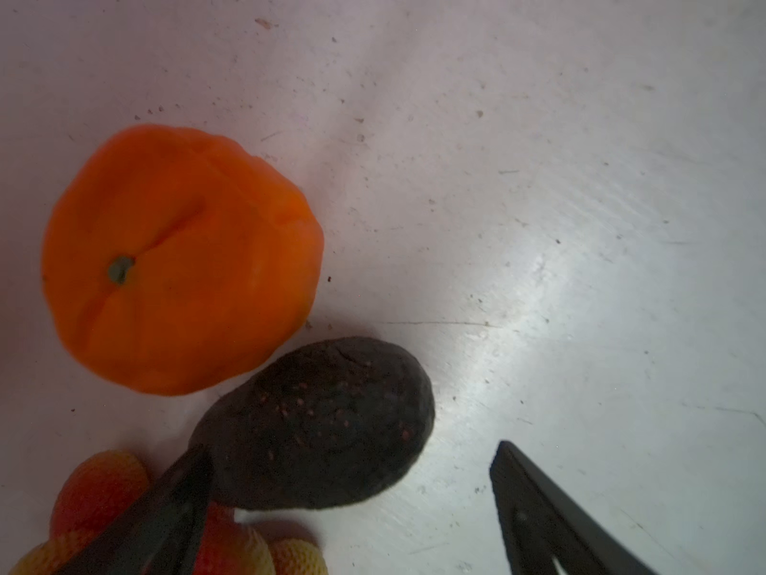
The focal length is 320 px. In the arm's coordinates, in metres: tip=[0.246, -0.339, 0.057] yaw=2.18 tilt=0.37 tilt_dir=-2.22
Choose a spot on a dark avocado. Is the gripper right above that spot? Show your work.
Dark avocado: at (319, 422)
Where the gripper would land: (345, 463)
Gap right in the picture ≈ -0.008 m
Gap up in the picture ≈ 0.012 m
Picture right, in the arm's axes = (cos(yaw), sin(yaw)) = (cos(2.18), sin(2.18)) = (-0.572, 0.820)
Picture up, in the arm's axes = (-sin(yaw), cos(yaw)) = (-0.820, -0.572)
Move = gap right * picture right + gap up * picture up = -0.008 * (-0.572, 0.820) + 0.012 * (-0.820, -0.572) = (-0.005, -0.013) m
Target = tip + move = (0.246, -0.339) + (-0.005, -0.013) = (0.241, -0.352) m
Distance to move = sqrt((-0.005)^2 + (-0.013)^2) = 0.014 m
Lined up (within 0.02 m)? 0.014 < 0.02, so yes
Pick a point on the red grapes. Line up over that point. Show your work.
Red grapes: at (99, 493)
Where the gripper would land: (345, 463)
Gap right in the picture ≈ -0.104 m
Gap up in the picture ≈ -0.034 m
Picture right, in the arm's axes = (cos(yaw), sin(yaw)) = (cos(2.18), sin(2.18)) = (-0.572, 0.820)
Picture up, in the arm's axes = (-sin(yaw), cos(yaw)) = (-0.820, -0.572)
Move = gap right * picture right + gap up * picture up = -0.104 * (-0.572, 0.820) + (-0.034) * (-0.820, -0.572) = (0.087, -0.066) m
Target = tip + move = (0.246, -0.339) + (0.087, -0.066) = (0.333, -0.405) m
Distance to move = sqrt(0.087^2 + (-0.066)^2) = 0.109 m
Already lined up (within 0.02 m)? 0.109 >= 0.02, so no
